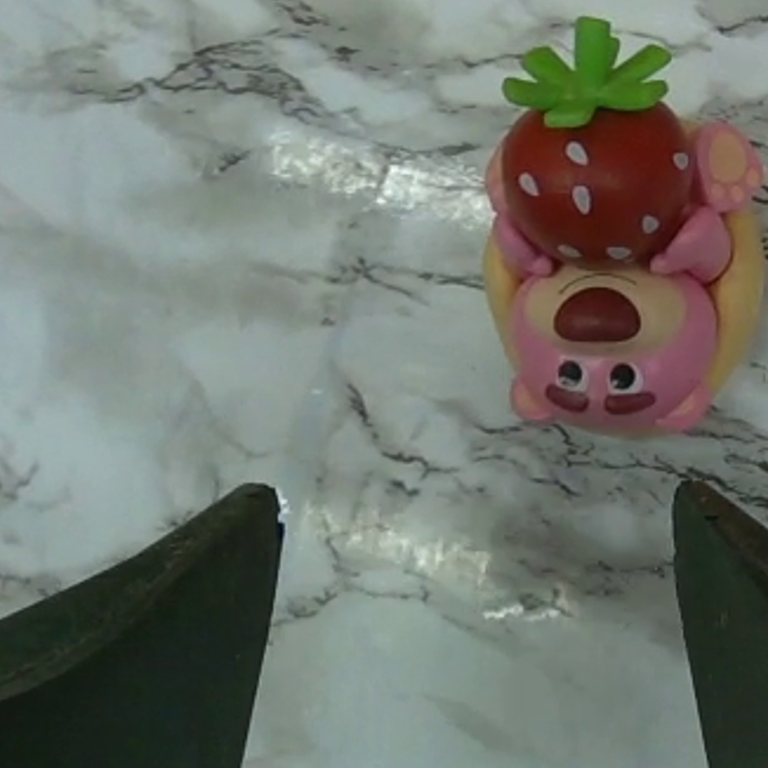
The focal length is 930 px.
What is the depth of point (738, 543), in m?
0.115
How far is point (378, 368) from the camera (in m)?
0.207
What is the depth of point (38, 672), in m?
0.077
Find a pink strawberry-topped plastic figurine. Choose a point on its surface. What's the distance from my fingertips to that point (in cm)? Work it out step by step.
Where the fingertips would meet: pixel (472, 509), depth ≈ 14.9 cm
Pink strawberry-topped plastic figurine: pixel (623, 262), depth ≈ 15.1 cm
Forward = object depth - fingertip depth = 15.1 - 14.9 = 0.2 cm
Right of the fingertips ≈ 2.4 cm
Down from the fingertips ≈ -4.0 cm
Straight-line distance = sqrt(forward^2 + right^2 + down^2) = sqrt(0.2^2 + 2.4^2 + (-4.0)^2) = 4.7 cm
